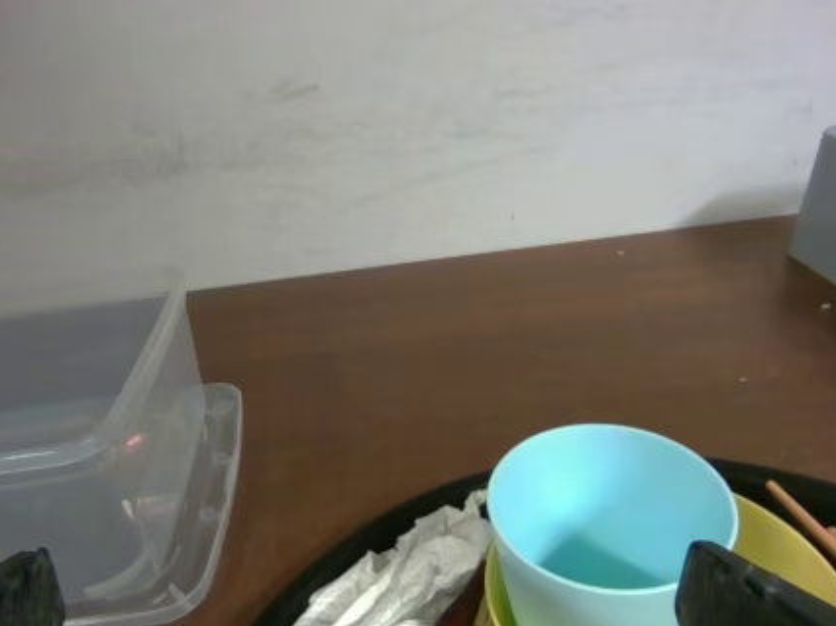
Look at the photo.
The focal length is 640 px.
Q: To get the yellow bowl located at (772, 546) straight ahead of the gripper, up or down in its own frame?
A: Down
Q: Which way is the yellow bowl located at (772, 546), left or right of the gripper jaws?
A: Right
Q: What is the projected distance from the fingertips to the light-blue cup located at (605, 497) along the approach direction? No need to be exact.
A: Around 0.13 m
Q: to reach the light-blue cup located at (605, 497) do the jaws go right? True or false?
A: True
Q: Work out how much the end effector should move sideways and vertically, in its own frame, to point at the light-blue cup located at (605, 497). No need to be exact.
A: 0.09 m right and 0.09 m down
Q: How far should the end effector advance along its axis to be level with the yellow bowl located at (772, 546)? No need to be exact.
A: Around 0.11 m
